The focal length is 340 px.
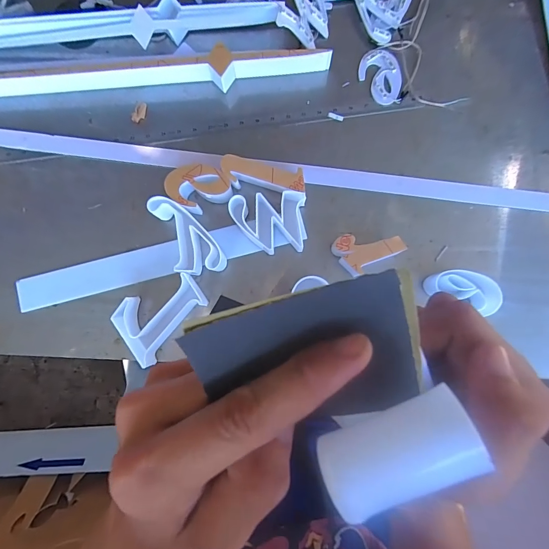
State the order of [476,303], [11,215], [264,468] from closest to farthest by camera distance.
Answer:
1. [264,468]
2. [476,303]
3. [11,215]

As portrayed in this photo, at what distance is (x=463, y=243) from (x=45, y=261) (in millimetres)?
656

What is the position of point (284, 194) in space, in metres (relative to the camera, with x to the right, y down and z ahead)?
(0.015, -0.117, 0.503)

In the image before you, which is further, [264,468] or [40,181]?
[40,181]

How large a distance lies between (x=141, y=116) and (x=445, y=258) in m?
0.54

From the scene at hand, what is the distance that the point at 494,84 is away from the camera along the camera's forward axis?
0.56 meters

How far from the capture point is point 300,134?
56.6 cm

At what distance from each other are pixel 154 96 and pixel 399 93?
0.40 meters

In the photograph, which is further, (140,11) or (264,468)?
(140,11)

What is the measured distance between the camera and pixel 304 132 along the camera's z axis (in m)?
0.56

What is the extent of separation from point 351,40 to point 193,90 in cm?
27.3

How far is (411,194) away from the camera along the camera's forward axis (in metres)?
0.53

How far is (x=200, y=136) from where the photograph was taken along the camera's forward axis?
22.27 inches

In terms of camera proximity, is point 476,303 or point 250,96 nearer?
point 476,303

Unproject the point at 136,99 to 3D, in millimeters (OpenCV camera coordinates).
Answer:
(-228, -289, 566)

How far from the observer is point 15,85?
57.4 cm

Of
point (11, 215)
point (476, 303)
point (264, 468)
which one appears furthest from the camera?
point (11, 215)

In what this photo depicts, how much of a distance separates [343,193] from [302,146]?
0.375 feet

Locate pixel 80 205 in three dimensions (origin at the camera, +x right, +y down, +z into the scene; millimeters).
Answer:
(-310, -111, 549)

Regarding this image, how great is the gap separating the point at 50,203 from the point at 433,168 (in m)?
0.62

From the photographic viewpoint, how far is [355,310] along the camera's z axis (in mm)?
106

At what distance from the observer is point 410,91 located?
56.1 centimetres

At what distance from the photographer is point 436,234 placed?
0.54 meters
